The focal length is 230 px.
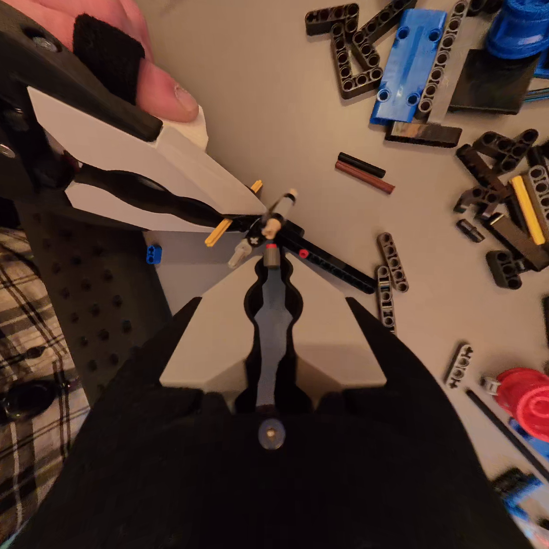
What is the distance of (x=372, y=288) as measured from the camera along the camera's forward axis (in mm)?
149

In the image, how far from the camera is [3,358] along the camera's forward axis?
0.639 ft

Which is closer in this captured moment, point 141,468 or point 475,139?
point 141,468

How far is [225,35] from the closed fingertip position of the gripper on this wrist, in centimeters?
15.5

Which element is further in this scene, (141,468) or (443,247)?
(443,247)

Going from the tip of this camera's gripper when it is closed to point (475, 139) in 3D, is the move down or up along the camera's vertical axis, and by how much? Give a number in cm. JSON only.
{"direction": "up", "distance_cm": 6.2}

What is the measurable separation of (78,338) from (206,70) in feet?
0.762

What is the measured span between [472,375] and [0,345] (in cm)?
36.1

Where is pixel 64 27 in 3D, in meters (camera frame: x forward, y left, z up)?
(0.087, 0.079, 0.093)

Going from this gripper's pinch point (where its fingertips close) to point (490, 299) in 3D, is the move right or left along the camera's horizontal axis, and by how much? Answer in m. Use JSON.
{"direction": "right", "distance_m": 0.129}

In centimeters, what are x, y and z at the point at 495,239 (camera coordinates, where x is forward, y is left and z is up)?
(13.4, -12.9, 2.1)

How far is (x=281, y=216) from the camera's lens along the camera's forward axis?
0.118m

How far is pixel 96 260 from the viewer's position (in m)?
0.181

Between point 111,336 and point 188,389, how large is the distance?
6.45 inches

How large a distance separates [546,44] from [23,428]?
42.7 cm

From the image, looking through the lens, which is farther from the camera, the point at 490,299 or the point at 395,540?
the point at 490,299

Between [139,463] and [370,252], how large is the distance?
0.488 ft

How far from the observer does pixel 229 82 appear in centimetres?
16.2

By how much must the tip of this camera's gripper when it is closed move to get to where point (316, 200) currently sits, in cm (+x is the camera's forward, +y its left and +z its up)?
(0.4, -2.8, 3.5)

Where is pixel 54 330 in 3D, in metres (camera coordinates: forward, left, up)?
(0.228, 0.217, -0.055)

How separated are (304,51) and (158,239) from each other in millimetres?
168

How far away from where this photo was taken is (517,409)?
12.2cm

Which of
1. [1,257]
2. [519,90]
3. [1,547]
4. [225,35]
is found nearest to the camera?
[519,90]

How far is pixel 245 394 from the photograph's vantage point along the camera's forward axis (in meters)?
0.182

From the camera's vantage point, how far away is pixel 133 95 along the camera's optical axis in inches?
3.81

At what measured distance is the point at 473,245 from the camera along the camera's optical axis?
0.451 feet

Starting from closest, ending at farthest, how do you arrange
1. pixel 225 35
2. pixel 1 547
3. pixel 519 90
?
1. pixel 519 90
2. pixel 225 35
3. pixel 1 547
